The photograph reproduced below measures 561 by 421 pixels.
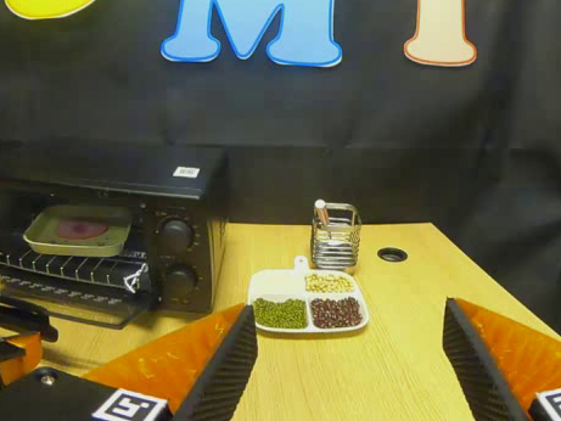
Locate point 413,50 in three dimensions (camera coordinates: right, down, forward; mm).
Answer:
(257, -355, 674)

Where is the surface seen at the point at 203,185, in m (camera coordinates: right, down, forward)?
(-0.096, -0.033, 0.479)

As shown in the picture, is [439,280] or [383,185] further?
[383,185]

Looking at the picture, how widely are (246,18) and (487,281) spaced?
27.04 inches

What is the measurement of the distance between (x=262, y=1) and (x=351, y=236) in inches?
20.11

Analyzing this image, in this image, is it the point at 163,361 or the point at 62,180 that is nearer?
the point at 163,361

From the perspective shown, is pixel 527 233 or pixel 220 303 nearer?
pixel 220 303

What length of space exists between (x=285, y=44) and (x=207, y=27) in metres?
0.15

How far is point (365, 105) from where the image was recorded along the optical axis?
2.349 ft

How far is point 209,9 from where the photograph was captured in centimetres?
63.4

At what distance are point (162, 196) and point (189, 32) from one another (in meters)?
0.42

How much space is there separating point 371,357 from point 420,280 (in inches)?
8.64

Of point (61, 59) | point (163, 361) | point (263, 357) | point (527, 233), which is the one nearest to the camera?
point (163, 361)

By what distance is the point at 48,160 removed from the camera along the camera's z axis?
1.682ft

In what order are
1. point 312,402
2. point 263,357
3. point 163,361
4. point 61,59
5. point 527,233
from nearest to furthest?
point 163,361, point 312,402, point 263,357, point 61,59, point 527,233

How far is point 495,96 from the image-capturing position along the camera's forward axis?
0.72 m

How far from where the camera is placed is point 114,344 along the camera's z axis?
0.43 meters

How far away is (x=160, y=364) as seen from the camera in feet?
0.37

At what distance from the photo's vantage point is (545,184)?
29.69 inches

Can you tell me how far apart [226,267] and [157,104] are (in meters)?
0.37

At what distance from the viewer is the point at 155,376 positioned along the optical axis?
105mm

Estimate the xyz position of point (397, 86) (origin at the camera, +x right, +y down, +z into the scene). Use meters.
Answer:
(0.227, -0.273, 0.703)

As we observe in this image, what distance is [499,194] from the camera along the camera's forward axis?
0.79 meters
